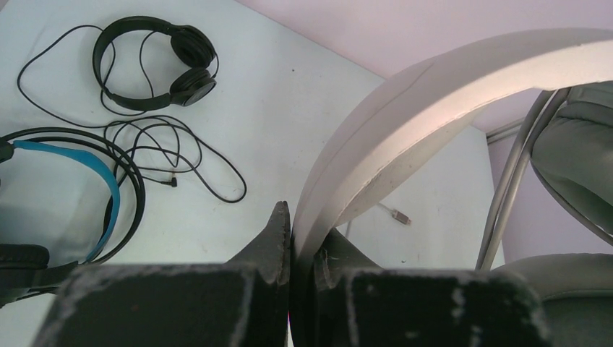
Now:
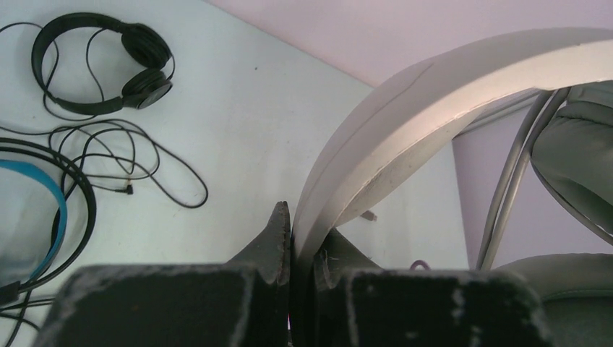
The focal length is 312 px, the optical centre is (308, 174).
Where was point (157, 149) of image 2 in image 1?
[199, 144]
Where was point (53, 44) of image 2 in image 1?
[111, 45]
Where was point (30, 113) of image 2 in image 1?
[89, 108]
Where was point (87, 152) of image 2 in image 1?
[137, 145]
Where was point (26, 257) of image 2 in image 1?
[81, 241]
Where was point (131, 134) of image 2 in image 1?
[177, 130]
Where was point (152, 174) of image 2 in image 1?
[196, 168]
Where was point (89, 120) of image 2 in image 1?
[140, 115]
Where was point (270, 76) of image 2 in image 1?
[306, 77]
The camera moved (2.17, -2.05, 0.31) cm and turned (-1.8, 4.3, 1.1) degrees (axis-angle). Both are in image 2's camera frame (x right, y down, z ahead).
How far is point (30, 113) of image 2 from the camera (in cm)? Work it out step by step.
Same point in image 1: (89, 108)
Lens distortion: small
With the camera's turn undone = (89, 108) rotated by (1.8, -4.3, -1.1) degrees = (49, 98)
Disparity in x = 49 - 30 = 19 px
Pixels from centre = 49 - 308 = -259 px
Depth = (focal length * move right - pixels from centre * move ahead) / disparity = (312 * 2.17 - (-259) * 0.31) / 19 = (677.04 - (-80.29)) / 19 = 757.33 / 19 = 39.9 cm
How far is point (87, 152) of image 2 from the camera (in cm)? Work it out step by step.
Same point in image 1: (137, 145)
Lens distortion: small
With the camera's turn undone = (137, 145) rotated by (1.8, -4.3, -1.1) degrees = (104, 137)
Disparity in x = 104 - 87 = 17 px
Pixels from centre = 104 - 308 = -204 px
Depth = (focal length * move right - pixels from centre * move ahead) / disparity = (312 * 2.17 - (-204) * 0.31) / 17 = (677.04 - (-63.24)) / 17 = 740.28 / 17 = 43.5 cm
